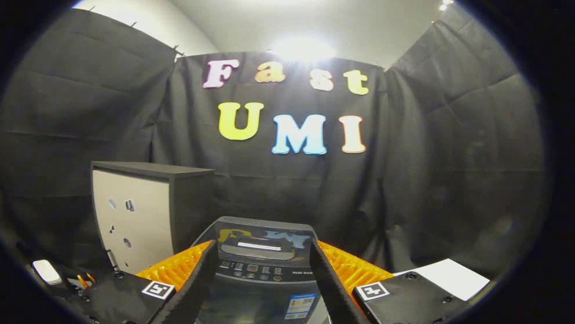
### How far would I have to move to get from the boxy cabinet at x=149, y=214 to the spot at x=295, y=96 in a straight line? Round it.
1.2m

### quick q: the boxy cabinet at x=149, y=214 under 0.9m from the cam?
yes

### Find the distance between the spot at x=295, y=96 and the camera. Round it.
1.3m

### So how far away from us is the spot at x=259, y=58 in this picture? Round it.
1.3m

